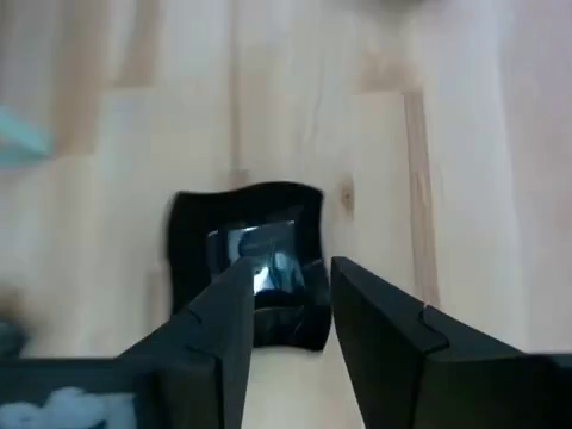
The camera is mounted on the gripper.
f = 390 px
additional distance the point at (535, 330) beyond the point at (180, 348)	151 mm
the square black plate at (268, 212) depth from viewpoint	205 mm
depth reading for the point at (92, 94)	271 mm
